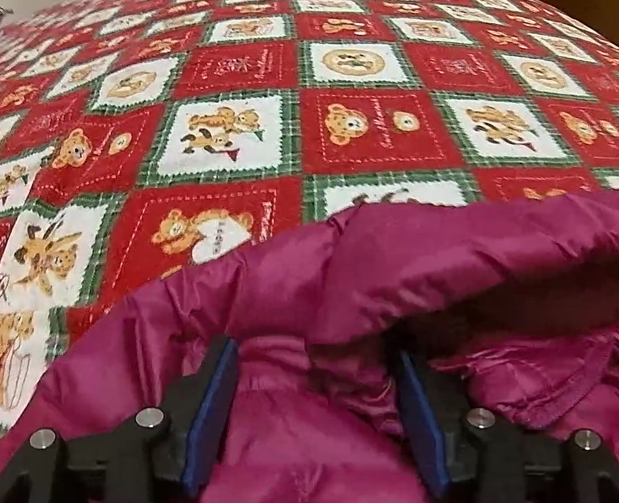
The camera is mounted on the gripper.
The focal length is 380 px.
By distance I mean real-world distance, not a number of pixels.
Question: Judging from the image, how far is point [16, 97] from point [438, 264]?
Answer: approx. 0.46m

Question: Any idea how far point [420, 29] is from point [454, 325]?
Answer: approx. 0.35m

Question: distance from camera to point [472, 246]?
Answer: approx. 0.09m

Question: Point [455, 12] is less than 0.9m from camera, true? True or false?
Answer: true

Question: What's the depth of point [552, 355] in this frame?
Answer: approx. 0.10m

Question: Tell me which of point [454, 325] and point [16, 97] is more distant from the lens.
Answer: point [16, 97]

